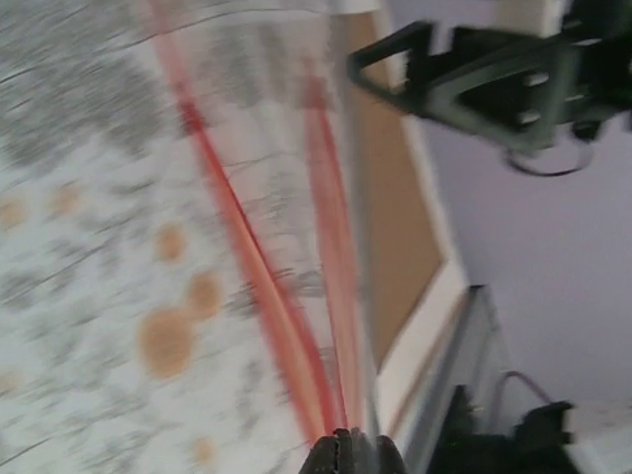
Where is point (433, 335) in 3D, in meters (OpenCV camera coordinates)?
(0.134, 0.113, 0.634)

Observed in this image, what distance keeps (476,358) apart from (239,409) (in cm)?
49.3

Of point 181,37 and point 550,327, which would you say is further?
point 550,327

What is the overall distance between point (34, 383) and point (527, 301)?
73.9 centimetres

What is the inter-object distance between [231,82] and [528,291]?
0.601 metres

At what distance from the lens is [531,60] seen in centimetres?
30.3

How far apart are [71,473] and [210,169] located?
7.48 inches

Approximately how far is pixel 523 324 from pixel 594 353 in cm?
11.4

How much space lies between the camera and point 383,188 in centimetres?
58.6

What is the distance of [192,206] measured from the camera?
344 millimetres

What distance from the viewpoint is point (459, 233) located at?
825 mm

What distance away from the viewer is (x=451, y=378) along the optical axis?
0.672 metres

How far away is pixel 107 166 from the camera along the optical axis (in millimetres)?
296

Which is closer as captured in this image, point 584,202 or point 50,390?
point 50,390

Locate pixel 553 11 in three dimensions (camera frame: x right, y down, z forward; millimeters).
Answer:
(143, -136, 337)

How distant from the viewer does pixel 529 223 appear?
776mm

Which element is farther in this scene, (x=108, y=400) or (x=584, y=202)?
(x=584, y=202)

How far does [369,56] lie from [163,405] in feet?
0.816

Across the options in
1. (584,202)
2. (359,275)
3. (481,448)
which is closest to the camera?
(359,275)

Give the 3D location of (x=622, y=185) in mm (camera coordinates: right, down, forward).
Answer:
(393, -66, 705)

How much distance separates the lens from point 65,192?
0.272m

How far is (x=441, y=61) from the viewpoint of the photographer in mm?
382

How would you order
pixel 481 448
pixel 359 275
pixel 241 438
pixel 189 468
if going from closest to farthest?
pixel 189 468, pixel 241 438, pixel 359 275, pixel 481 448
